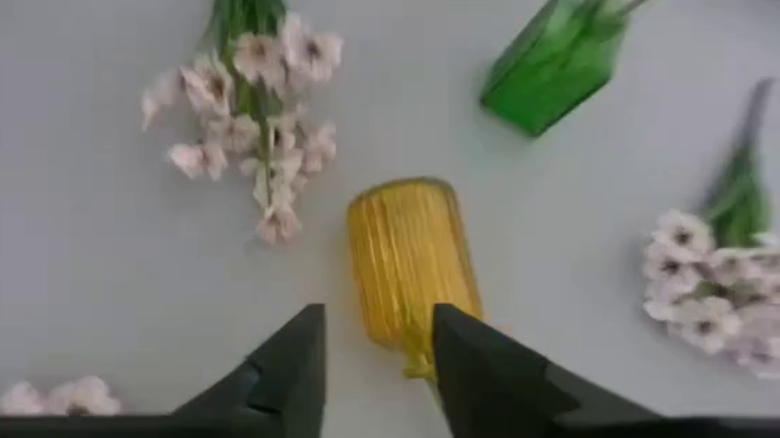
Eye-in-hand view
### Moving your eyes downward from the top of the picture, which do you hit first: the yellow vase near x=414, y=275 or the green vase near x=553, y=68?
The green vase.

### Which sideways nudge to the green vase near x=553, y=68 is the risky one with the yellow vase near x=414, y=275 nearby, right or left from the camera's view?
Left.

### If a robot asked for the rightmost of the green vase near x=553, y=68 and the yellow vase near x=414, y=275 picked the green vase near x=553, y=68, did it make a mistake?
No.

